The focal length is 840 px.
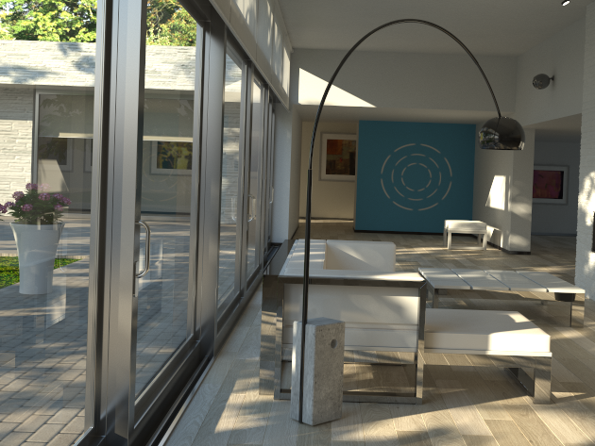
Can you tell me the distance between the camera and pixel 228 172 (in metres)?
6.00

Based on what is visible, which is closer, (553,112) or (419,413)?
(419,413)

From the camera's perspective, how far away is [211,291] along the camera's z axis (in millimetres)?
5287

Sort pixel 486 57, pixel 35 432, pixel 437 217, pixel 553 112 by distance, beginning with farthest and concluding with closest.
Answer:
1. pixel 437 217
2. pixel 486 57
3. pixel 553 112
4. pixel 35 432

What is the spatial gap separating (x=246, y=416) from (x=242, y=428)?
0.19 meters

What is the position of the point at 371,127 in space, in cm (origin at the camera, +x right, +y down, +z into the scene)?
(145, -186, 1620)

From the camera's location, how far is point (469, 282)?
6.98m

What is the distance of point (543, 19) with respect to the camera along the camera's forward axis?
953 cm

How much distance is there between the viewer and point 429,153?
1619 cm

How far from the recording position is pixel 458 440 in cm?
381

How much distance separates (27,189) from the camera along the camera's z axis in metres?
2.55

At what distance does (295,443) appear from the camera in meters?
3.72

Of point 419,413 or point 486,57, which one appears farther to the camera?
point 486,57

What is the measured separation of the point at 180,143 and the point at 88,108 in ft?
4.76

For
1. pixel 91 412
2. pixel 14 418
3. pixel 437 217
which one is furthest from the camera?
pixel 437 217

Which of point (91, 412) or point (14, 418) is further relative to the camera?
point (91, 412)

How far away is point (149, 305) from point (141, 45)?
1247mm

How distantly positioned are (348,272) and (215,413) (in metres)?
1.04

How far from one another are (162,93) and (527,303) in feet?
16.5

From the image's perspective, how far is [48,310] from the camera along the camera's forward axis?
2.80 m

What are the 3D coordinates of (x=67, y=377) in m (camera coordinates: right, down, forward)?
(-0.81, 0.55, 3.04)

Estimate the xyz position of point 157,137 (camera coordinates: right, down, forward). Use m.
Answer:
(-0.66, -0.40, 3.95)

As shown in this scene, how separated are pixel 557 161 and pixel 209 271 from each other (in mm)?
13409
